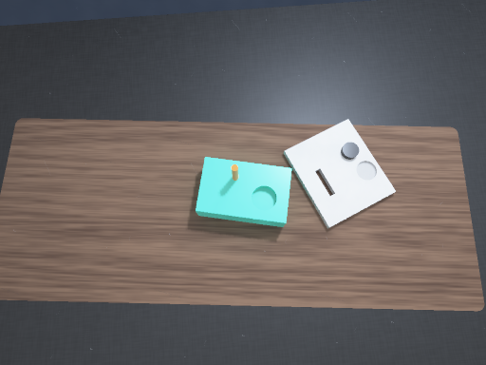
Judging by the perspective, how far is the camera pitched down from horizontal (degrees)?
75°

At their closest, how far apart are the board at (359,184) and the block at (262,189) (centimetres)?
1 cm

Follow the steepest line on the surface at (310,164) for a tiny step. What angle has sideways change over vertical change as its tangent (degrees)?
90°

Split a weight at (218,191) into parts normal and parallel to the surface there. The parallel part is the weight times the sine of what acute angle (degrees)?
0°

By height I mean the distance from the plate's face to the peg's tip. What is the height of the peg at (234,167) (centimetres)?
4 cm

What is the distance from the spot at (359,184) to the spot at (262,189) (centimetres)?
13 cm

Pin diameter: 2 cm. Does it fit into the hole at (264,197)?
yep

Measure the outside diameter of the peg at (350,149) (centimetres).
2 cm

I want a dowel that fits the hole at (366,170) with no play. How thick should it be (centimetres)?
3 cm

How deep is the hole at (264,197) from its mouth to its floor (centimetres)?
1 cm

